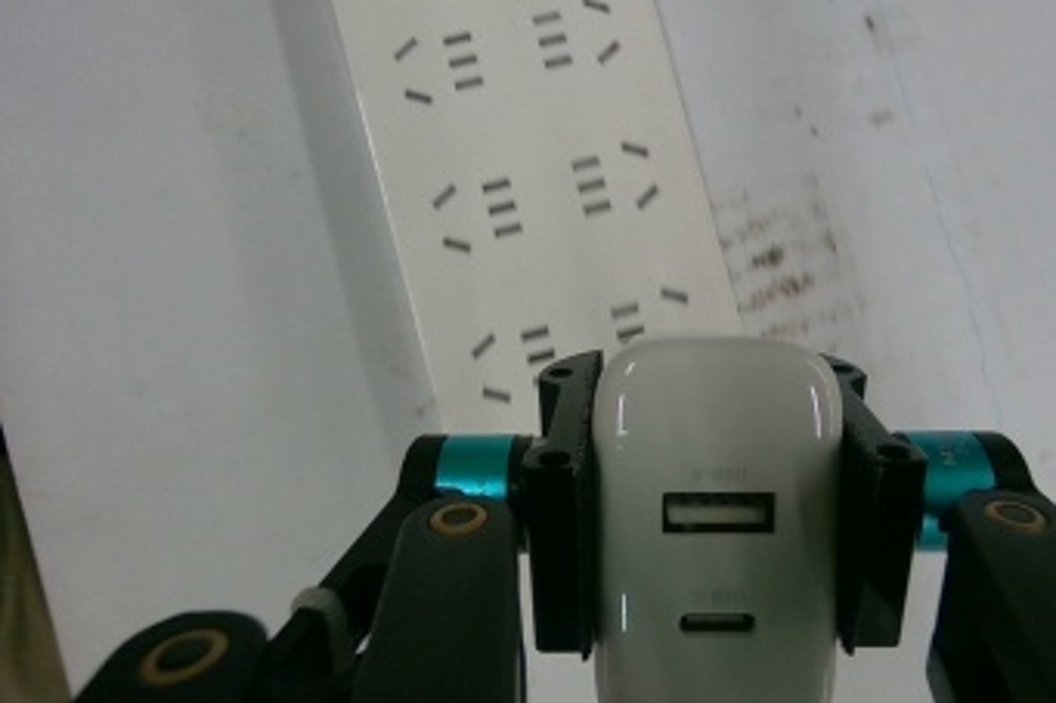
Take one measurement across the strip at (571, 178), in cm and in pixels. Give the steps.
True size ≈ 8.5 cm
Opposite edges: (392, 226), (691, 147)
Size in pixels = √((691 - 392)² + (226 - 147)²) = 309 px
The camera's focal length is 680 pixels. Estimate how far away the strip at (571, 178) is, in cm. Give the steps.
Depth = focal length × true size / size in pixels = 680 × 8.5 / 309 = 18.7 cm
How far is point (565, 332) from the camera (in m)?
0.18
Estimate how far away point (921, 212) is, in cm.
22.0
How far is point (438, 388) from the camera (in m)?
0.18
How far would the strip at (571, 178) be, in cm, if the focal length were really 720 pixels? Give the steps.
Depth = focal length × true size / size in pixels = 720 × 8.5 / 309 = 19.8 cm
